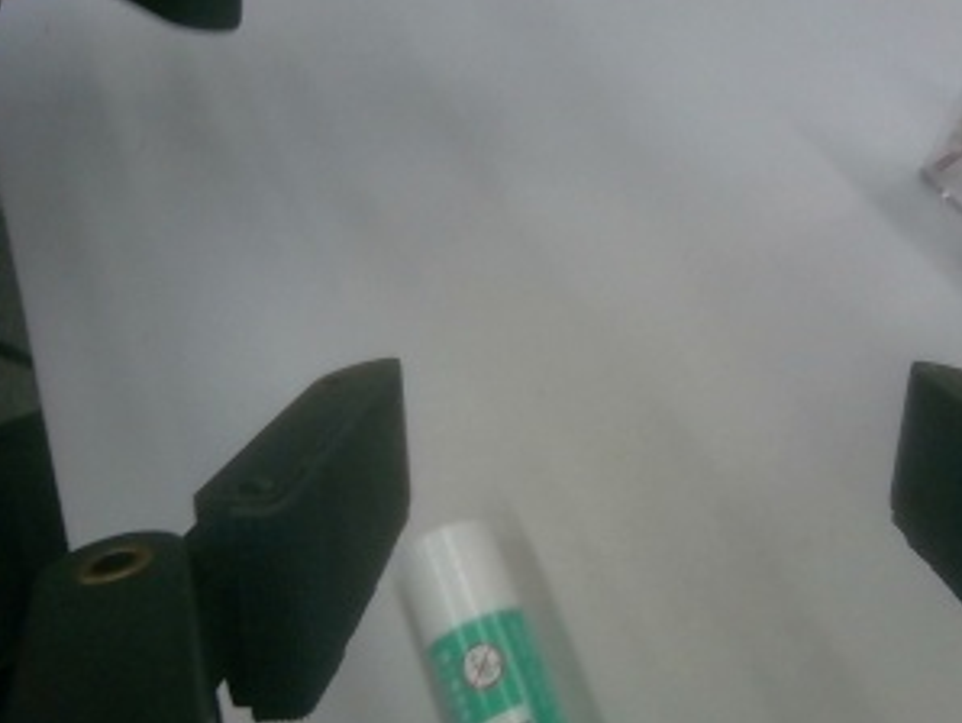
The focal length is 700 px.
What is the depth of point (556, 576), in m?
0.200
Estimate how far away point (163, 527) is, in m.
0.208
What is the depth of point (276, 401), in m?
0.227
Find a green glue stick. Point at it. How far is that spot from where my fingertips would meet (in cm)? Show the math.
Where the fingertips would meet: at (641, 406), depth ≈ 11.2 cm
Green glue stick: at (476, 637), depth ≈ 16.8 cm
Ahead = object depth - fingertip depth = 16.8 - 11.2 = 5.6 cm
Right of the fingertips ≈ -3.5 cm
Down from the fingertips ≈ 6.0 cm
Total distance = √(ahead² + right² + down²) = √(5.6² + (-3.5)² + 6.0²) = 8.9 cm
